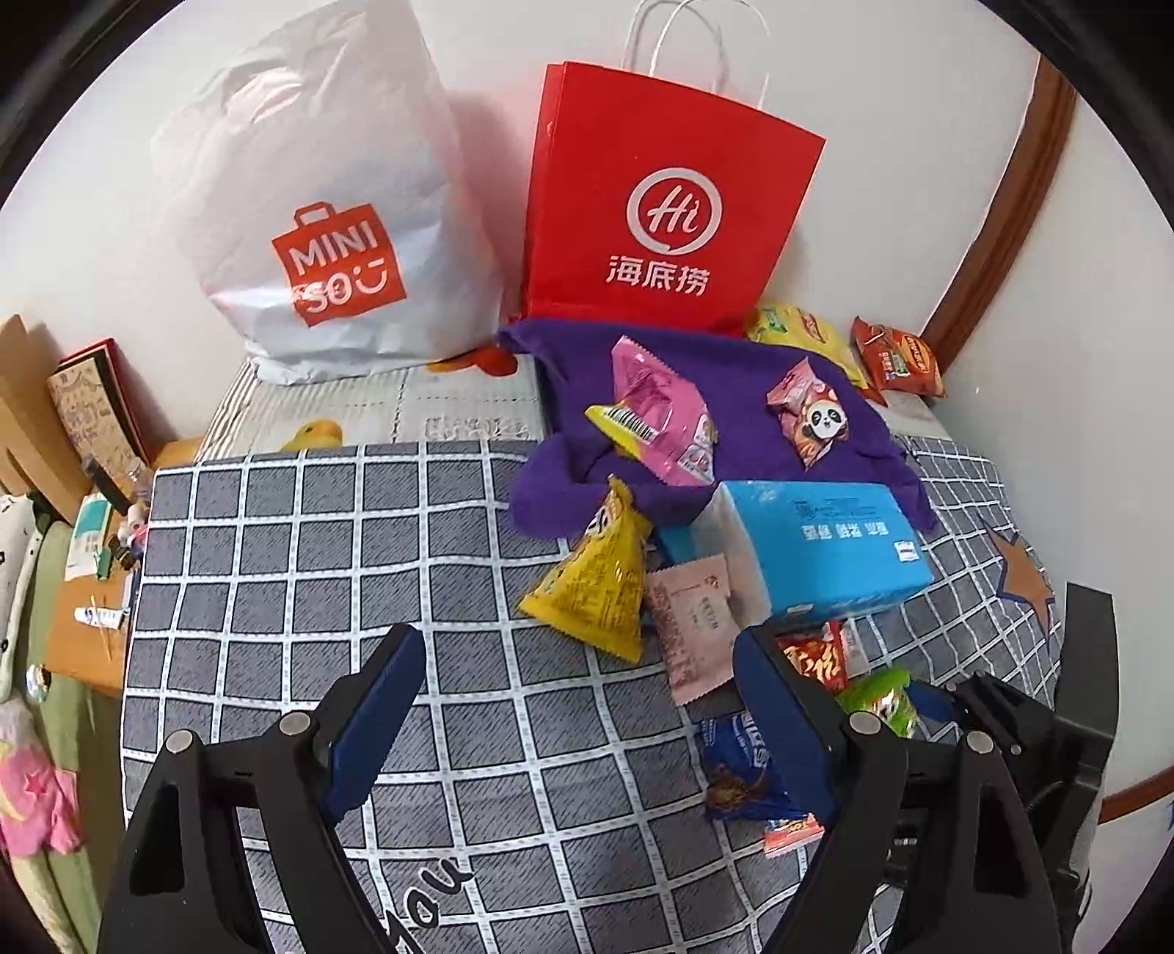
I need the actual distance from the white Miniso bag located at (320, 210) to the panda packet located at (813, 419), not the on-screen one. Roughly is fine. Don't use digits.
Four hundred twenty-four millimetres
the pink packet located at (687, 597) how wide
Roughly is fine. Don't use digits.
Forty-one millimetres
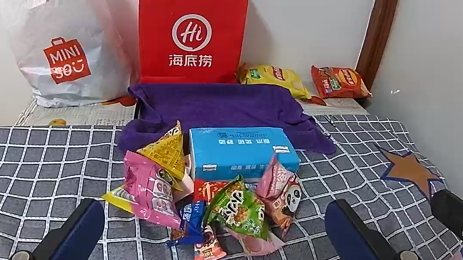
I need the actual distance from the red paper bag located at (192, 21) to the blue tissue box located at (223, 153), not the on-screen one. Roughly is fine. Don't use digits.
Three hundred twelve millimetres
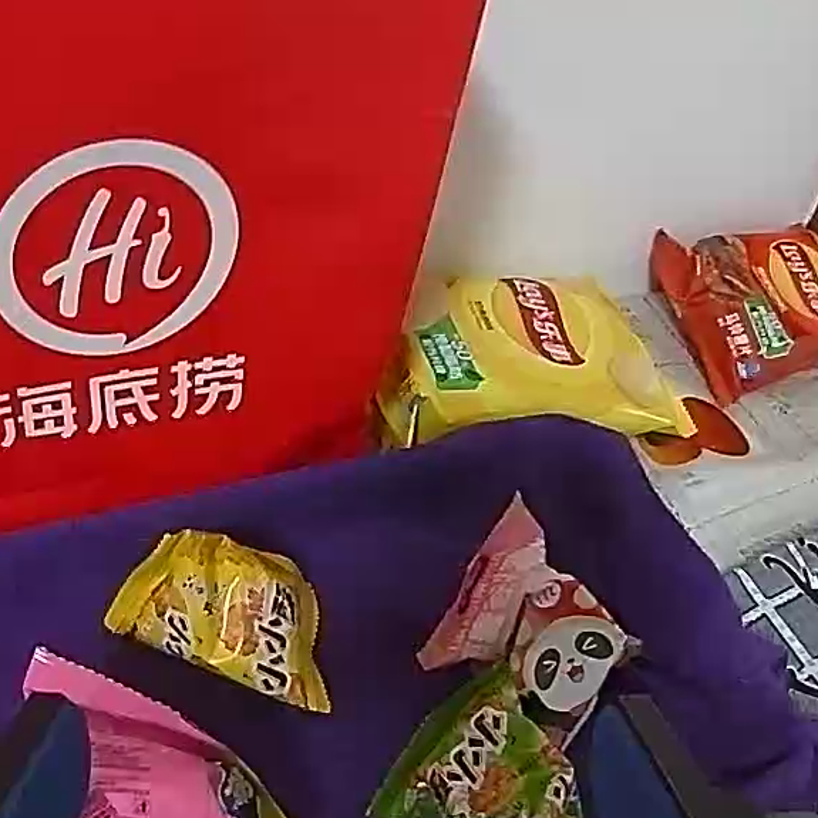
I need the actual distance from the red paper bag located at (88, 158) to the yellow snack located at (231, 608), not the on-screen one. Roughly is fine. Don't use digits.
One hundred sixty-six millimetres
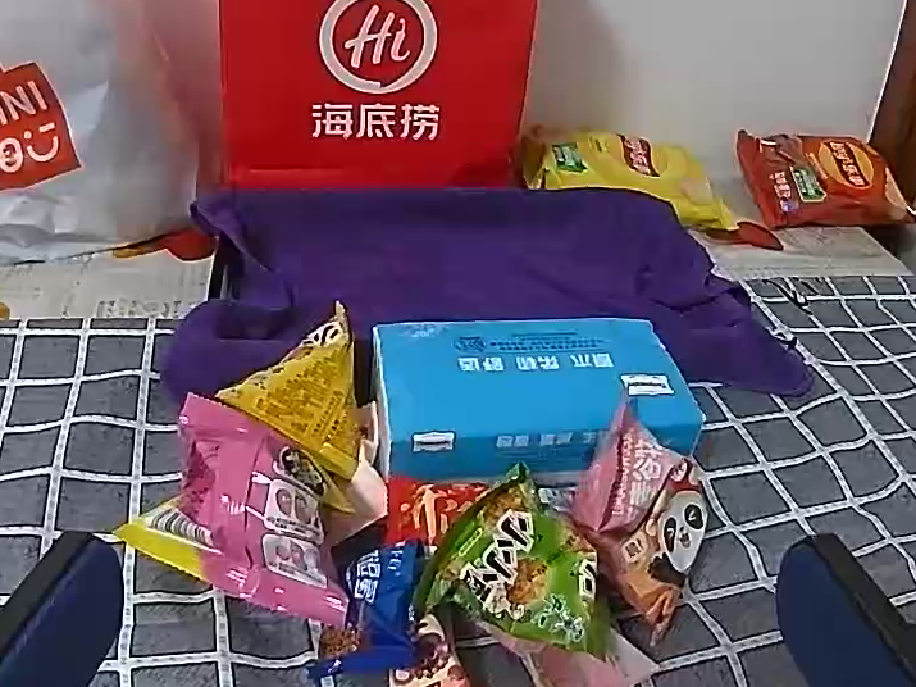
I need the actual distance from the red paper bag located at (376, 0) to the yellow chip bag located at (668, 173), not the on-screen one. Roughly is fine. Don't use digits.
Three hundred eight millimetres
